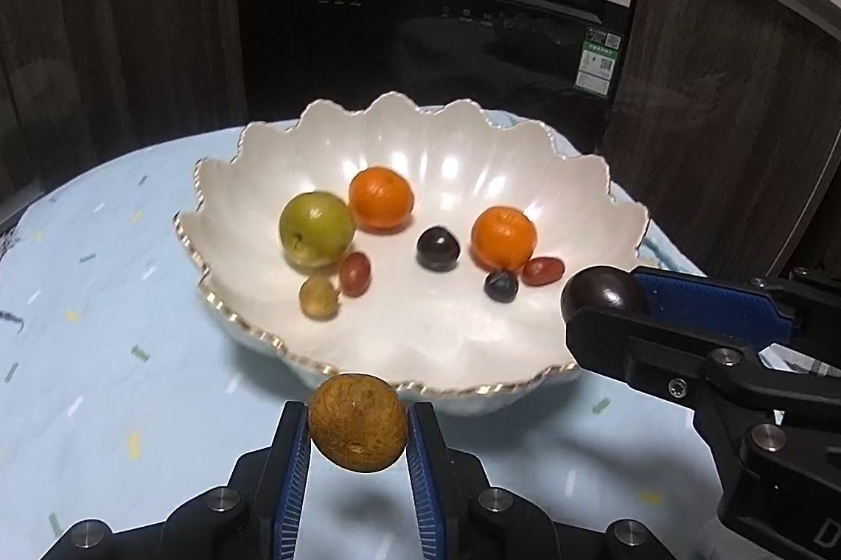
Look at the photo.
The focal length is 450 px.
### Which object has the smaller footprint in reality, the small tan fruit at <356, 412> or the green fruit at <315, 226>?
small tan fruit

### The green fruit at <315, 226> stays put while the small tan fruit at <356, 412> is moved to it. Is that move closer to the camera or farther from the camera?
farther

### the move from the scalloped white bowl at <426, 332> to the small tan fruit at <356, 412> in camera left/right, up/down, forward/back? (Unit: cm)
left by 4.0 / down by 0.9 / back by 14.7

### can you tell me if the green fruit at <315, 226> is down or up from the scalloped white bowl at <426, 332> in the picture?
up

